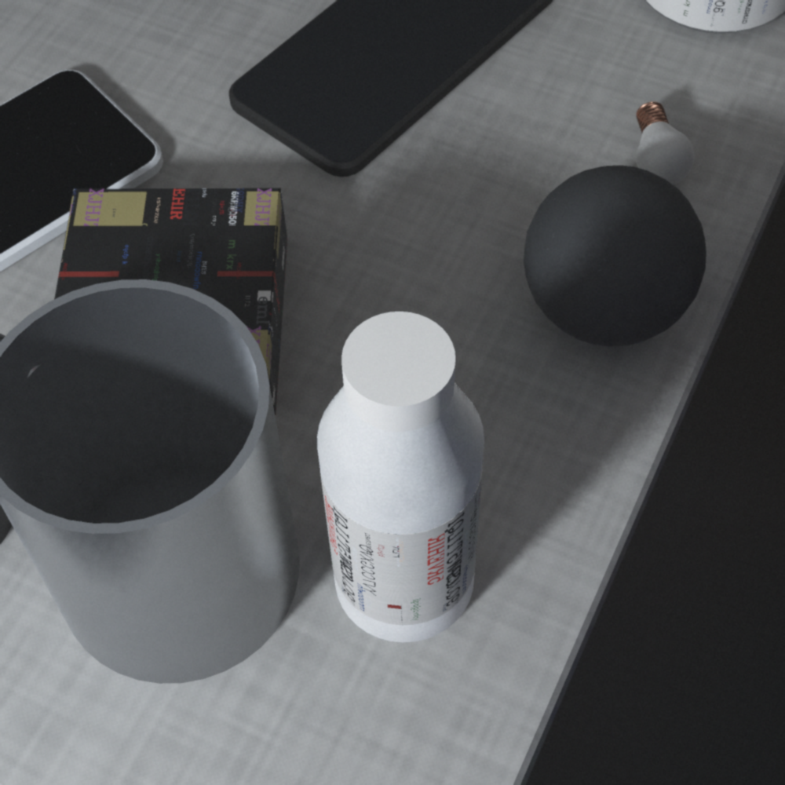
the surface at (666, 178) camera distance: 55.8 cm
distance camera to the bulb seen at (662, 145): 55.3 cm
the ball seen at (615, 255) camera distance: 47.7 cm
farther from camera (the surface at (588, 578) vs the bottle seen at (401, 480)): The surface at (588, 578)
